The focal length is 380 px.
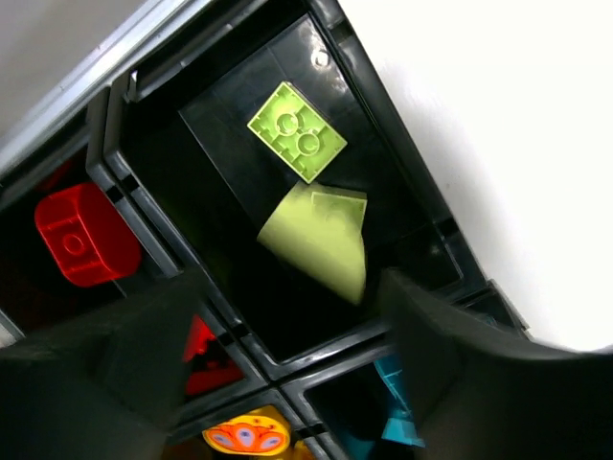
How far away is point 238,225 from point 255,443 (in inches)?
6.46

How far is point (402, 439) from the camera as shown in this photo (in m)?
0.253

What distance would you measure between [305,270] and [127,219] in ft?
0.314

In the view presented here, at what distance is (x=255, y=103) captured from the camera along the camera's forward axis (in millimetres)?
227

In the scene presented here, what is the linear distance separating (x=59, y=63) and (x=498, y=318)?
308 mm

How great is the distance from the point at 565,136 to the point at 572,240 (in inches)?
2.53

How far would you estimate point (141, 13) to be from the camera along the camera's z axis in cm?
23.9

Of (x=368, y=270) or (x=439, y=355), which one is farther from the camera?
(x=368, y=270)

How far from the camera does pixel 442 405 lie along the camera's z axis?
0.279ft

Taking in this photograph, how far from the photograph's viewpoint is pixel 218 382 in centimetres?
21.1

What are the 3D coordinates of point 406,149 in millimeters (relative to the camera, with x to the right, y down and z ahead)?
(40, -34, 151)

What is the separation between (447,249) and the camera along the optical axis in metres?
0.162

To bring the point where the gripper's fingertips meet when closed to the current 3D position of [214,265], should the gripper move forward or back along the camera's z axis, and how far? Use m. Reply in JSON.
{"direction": "forward", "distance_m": 0.038}

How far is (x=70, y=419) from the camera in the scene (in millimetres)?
68

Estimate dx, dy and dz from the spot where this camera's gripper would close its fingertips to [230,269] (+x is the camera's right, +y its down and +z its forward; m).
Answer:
(-0.034, 0.003, 0.050)

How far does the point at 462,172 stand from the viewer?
22.6 centimetres

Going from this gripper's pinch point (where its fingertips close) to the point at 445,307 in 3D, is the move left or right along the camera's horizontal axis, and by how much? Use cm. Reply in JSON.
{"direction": "right", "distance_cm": 4.4}

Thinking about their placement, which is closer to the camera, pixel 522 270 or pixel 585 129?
pixel 585 129

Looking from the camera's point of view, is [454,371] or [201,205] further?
[201,205]

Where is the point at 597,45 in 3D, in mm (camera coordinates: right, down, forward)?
(153, -99, 197)

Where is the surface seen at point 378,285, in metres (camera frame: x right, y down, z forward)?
(0.040, 0.028, 0.208)

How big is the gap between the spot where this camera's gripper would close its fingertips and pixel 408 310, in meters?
0.053

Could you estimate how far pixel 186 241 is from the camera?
17.8 centimetres

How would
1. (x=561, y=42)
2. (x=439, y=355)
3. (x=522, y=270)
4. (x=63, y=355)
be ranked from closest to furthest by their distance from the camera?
(x=63, y=355)
(x=439, y=355)
(x=561, y=42)
(x=522, y=270)

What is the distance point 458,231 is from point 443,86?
0.326ft

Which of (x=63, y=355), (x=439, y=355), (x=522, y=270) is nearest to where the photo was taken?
(x=63, y=355)

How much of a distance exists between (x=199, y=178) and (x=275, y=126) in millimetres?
54
